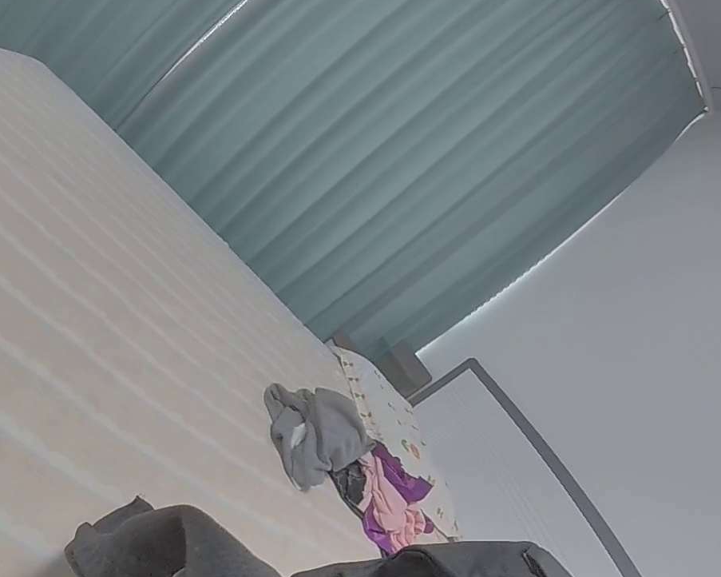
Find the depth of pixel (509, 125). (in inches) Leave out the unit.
73.2
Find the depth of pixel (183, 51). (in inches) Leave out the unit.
55.7
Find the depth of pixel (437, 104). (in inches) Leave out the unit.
68.8
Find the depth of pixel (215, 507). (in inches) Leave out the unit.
15.4
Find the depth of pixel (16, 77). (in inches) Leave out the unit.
29.0
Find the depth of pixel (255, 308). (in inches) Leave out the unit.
43.2
